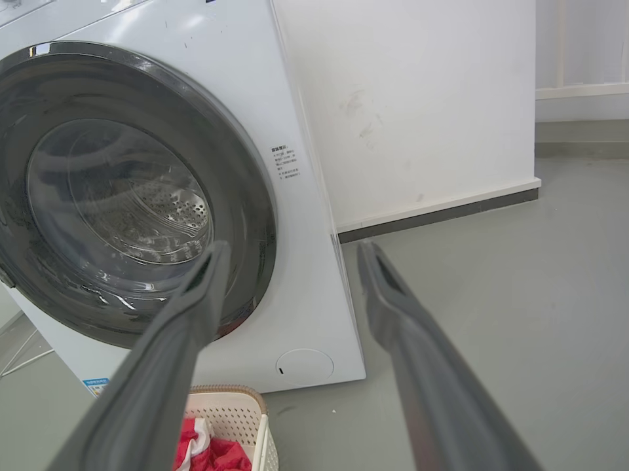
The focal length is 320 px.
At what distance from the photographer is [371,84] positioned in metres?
0.955

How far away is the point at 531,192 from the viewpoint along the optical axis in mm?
1123

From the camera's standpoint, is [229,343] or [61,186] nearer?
[61,186]

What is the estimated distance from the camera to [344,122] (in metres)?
1.003

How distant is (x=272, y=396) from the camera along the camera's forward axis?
2.331 ft

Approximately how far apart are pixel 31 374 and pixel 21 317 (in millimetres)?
389

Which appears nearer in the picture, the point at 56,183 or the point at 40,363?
the point at 56,183

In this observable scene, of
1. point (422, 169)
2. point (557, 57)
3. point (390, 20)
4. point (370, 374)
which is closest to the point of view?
point (370, 374)

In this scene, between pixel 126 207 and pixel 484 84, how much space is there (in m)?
0.999

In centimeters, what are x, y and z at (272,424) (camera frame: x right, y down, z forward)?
(-8.6, 38.4, 65.1)

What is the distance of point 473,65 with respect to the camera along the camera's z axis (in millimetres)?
938

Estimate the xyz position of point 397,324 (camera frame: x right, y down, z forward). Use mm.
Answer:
(20, 22, 82)

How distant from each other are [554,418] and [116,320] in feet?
2.473

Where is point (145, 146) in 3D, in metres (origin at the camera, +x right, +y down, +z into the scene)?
(-0.248, -0.131, 0.455)

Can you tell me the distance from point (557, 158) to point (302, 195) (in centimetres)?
134.8

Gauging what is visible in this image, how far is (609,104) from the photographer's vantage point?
136.3 centimetres

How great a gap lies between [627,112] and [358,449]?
66.33 inches

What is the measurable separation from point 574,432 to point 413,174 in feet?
2.488

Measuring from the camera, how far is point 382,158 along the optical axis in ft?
3.466

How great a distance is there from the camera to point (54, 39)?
36.5 cm

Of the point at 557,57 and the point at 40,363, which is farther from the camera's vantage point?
the point at 557,57

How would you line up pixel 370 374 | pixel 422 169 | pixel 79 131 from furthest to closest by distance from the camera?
1. pixel 422 169
2. pixel 370 374
3. pixel 79 131

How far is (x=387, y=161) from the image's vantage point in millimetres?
1059
